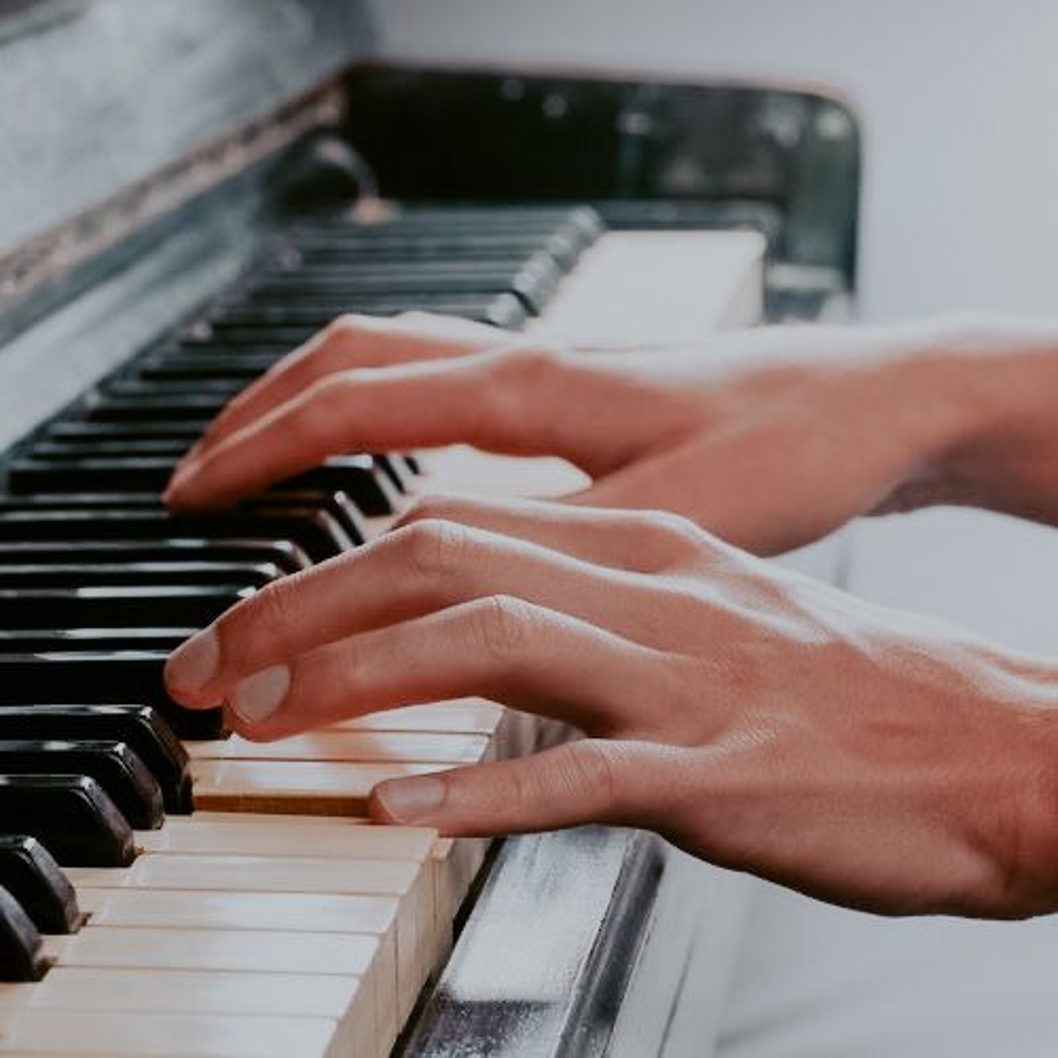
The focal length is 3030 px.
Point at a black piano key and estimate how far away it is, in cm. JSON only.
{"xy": [443, 246], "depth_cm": 86.1}
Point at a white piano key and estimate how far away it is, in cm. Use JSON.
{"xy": [352, 748], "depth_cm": 52.8}
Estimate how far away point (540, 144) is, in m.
0.950
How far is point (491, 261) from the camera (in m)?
0.839
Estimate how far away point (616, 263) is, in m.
0.857
